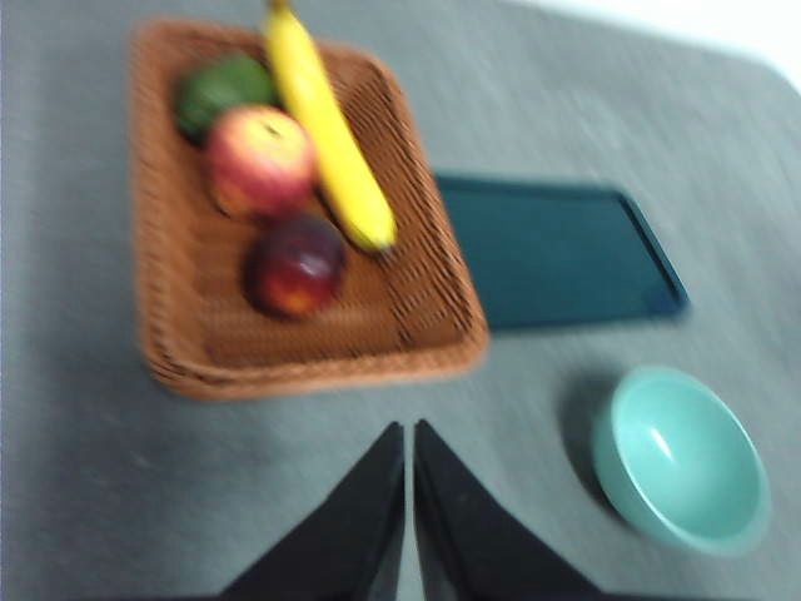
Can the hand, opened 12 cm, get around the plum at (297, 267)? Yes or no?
Yes
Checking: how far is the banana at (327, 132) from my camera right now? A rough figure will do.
About 41 cm.
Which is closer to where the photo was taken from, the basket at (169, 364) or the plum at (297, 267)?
The basket is closest.
